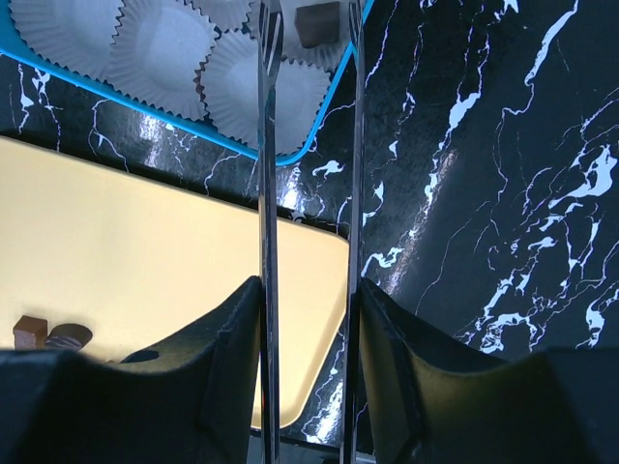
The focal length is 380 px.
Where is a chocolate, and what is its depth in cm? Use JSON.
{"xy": [316, 21], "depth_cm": 22.8}
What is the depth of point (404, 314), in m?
0.102
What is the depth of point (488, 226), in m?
0.304
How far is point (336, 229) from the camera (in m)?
0.303
